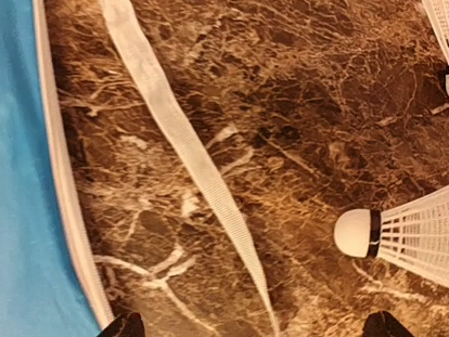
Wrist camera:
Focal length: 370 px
Operator: If the robot clears objects from left to right in the image, which does it pick first, the ribbed white strip at [130, 41] or the white shuttlecock at [432, 236]?
A) the ribbed white strip
B) the white shuttlecock
Robot: A
Operator: If this photo were flipped top-to-bottom, would the white shuttlecock at [432, 236] be to the left or right of the ribbed white strip at [130, 41]?
A) right
B) left
Robot: A
